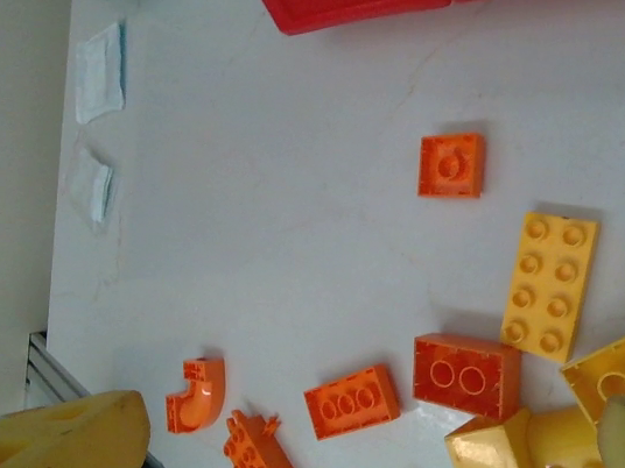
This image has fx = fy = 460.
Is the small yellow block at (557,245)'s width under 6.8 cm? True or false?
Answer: True
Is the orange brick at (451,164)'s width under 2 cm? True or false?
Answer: False
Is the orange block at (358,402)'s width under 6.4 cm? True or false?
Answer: True
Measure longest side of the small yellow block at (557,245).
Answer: 6.2 cm
